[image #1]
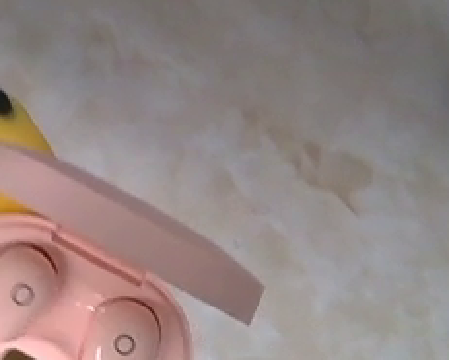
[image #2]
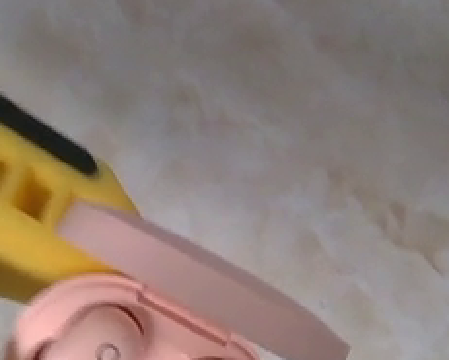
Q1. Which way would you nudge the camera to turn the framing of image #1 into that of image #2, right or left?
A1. left

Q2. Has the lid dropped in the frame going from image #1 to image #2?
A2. yes

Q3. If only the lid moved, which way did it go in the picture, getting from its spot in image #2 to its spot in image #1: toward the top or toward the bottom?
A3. toward the top

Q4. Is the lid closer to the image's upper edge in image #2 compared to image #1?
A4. no

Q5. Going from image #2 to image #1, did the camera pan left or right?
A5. right

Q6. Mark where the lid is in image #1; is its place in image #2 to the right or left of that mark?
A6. right

